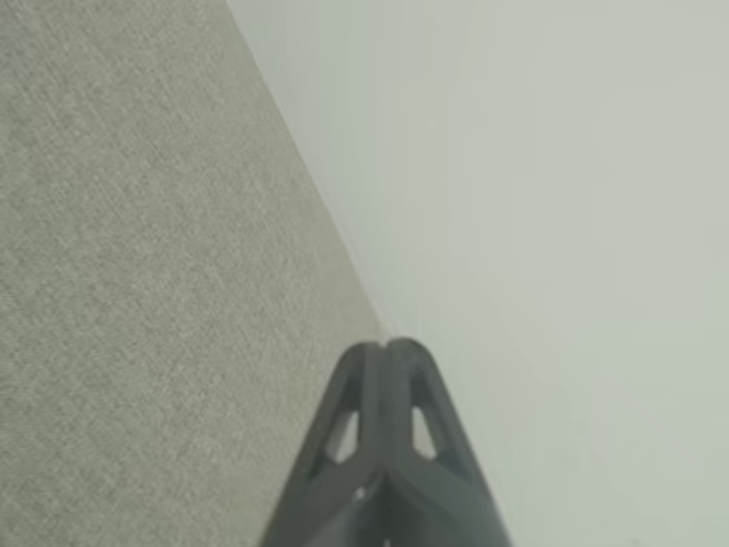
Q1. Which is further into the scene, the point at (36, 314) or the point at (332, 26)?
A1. The point at (332, 26)

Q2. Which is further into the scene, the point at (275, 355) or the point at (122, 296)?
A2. The point at (275, 355)

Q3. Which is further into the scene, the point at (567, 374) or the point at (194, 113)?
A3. The point at (567, 374)

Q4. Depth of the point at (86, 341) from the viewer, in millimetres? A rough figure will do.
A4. 222 mm

